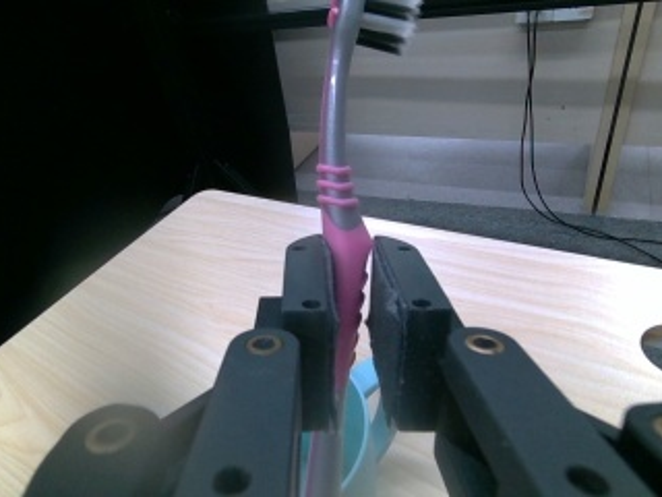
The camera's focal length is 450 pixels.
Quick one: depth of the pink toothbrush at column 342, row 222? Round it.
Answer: 4 in
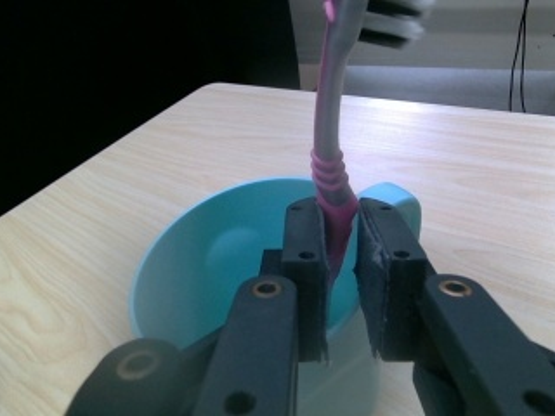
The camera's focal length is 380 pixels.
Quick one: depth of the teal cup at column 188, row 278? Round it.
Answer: 6 in
